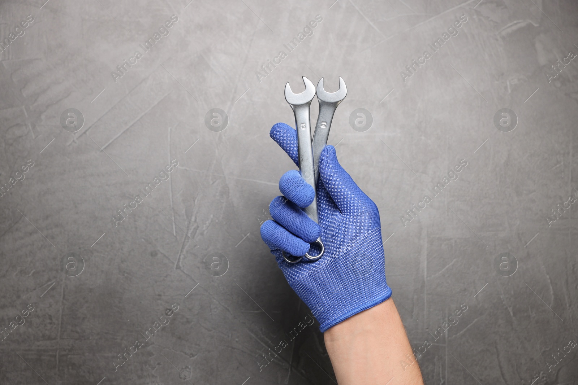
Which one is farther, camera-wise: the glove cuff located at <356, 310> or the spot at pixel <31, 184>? The spot at pixel <31, 184>
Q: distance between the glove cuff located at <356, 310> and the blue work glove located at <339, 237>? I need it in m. 0.072 meters
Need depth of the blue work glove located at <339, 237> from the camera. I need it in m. 0.488 meters
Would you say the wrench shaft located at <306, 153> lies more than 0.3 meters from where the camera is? Yes
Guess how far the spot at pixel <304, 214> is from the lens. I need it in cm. 47.9 centimeters
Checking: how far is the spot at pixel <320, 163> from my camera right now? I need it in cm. 48.6 centimeters
